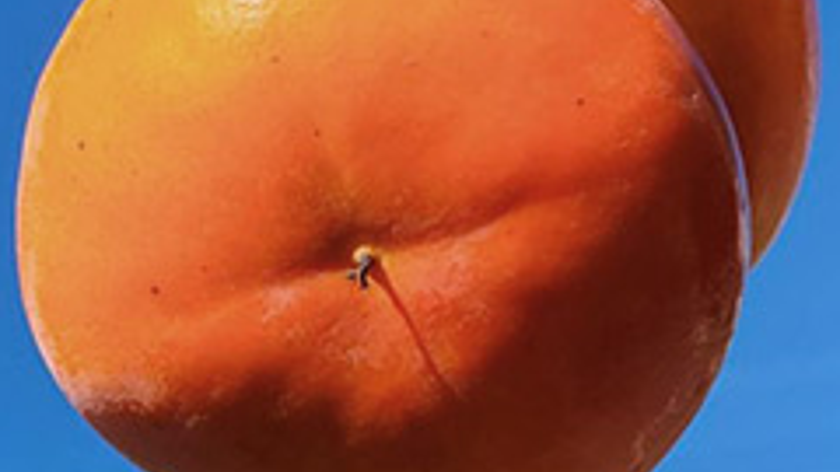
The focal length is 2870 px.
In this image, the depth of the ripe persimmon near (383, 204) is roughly 31.3 cm.
